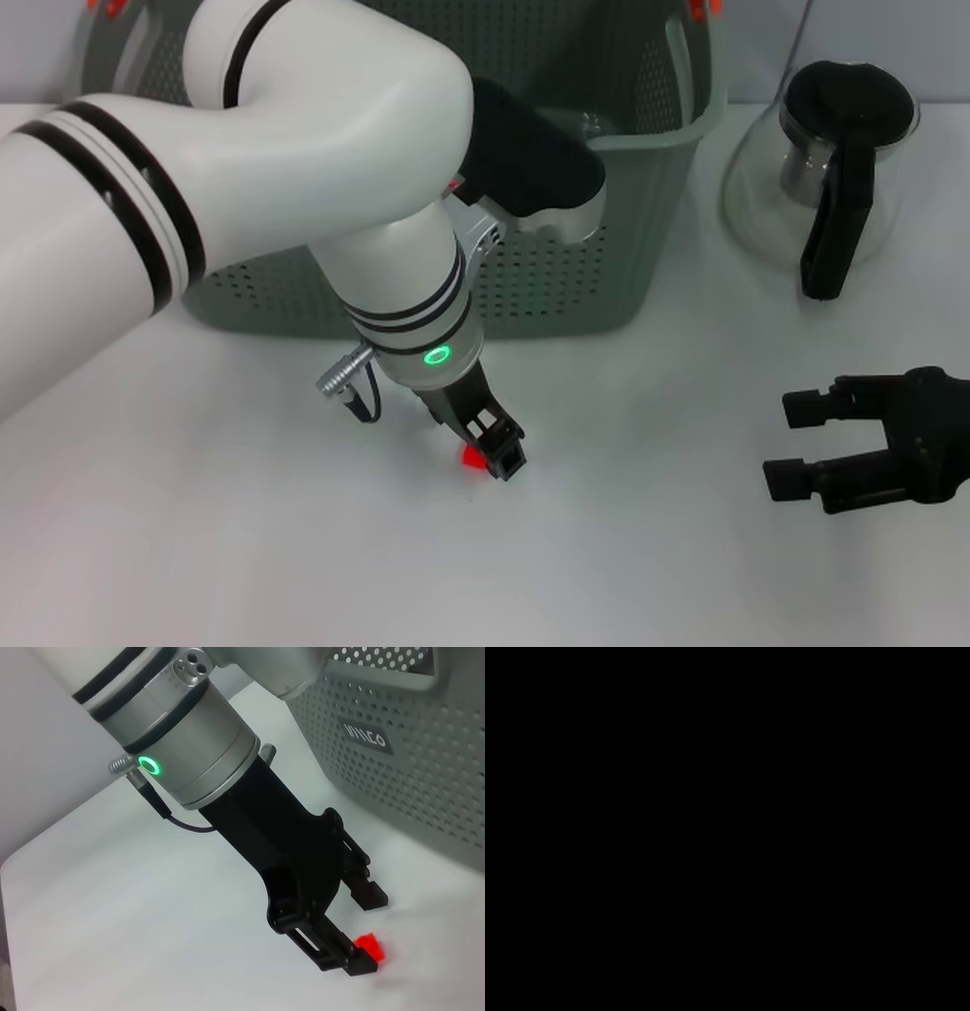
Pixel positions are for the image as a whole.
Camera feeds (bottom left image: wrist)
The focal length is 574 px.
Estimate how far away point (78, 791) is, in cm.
82.4
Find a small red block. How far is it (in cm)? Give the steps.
Location: (368, 949)
Endpoints: (360, 936), (386, 958)
Size in the image = sqrt((386 - 360)^2 + (958 - 936)^2) = 34 px
Physical size ≈ 2.1 cm
Distance from the camera = focal length * physical size / size in the image = 574 * 2.1 / 34 = 35.5 cm
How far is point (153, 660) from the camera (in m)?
0.267
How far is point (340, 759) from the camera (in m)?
0.467
